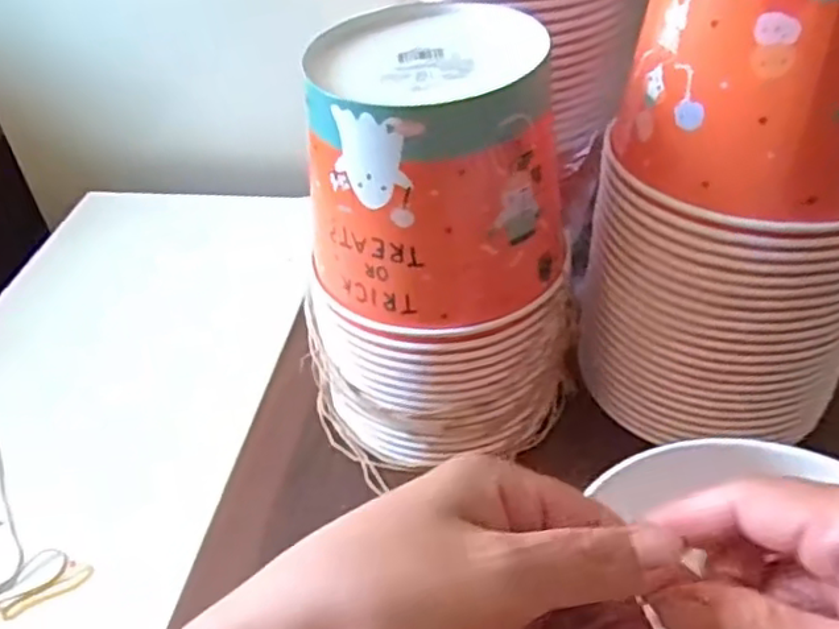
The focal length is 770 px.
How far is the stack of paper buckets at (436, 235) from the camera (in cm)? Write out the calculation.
Endpoints: (416, 3), (430, 467)
Actual size ≈ 28.8 cm
Size in pixels = √((430 − 416)² + (467 − 3)²) = 464 px
Depth = focal length × actual size ÷ size in pixels = 770 × 28.8 ÷ 464 = 47.8 cm
